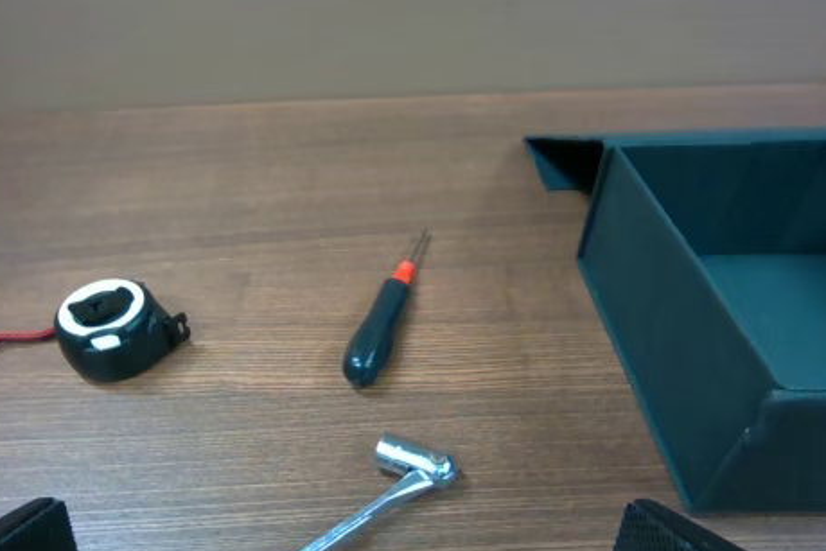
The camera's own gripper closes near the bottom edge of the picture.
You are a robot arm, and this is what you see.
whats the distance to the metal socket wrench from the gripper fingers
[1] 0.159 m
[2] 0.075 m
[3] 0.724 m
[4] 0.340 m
[1]
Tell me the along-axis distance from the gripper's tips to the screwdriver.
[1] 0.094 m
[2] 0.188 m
[2]
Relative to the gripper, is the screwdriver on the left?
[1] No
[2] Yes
[1]
